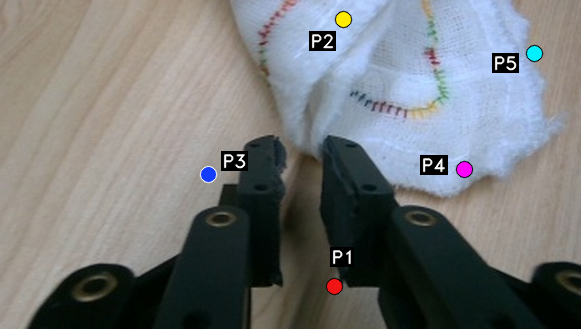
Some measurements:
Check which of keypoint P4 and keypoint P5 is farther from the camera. keypoint P5
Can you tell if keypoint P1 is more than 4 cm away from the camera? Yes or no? yes
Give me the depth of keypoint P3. 11.6 cm
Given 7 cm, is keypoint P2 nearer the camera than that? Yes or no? no
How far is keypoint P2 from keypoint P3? 6.4 cm
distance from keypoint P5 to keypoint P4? 6.4 cm
